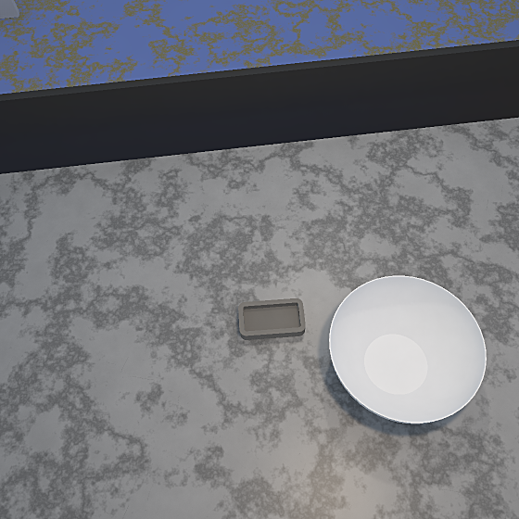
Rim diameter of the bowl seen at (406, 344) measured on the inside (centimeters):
24.9 cm
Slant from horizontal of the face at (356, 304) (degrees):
61 deg
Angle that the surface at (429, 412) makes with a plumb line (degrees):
35 deg
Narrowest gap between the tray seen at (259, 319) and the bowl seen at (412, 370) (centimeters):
7.2 cm
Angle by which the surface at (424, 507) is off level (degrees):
0 deg
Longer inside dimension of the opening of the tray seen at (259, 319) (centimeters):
10.3 cm
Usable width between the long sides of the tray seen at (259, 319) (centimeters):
5.0 cm
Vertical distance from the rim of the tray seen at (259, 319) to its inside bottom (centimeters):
1.3 cm
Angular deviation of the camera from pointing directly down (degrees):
29 deg
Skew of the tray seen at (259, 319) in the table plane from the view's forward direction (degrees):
89 deg
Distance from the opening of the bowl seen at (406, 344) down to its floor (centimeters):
9.7 cm
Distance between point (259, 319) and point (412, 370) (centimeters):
29.0 cm
